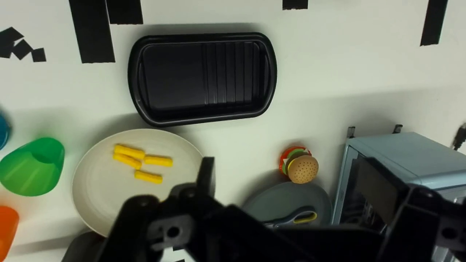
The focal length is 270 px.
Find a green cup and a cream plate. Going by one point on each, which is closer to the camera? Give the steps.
Green cup: at (30, 171), depth: about 42.6 cm
Cream plate: at (105, 203), depth: about 51.9 cm
Depths: 42.6 < 51.9
Answer: green cup
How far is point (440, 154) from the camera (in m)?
0.522
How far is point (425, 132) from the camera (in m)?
0.672
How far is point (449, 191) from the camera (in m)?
0.468
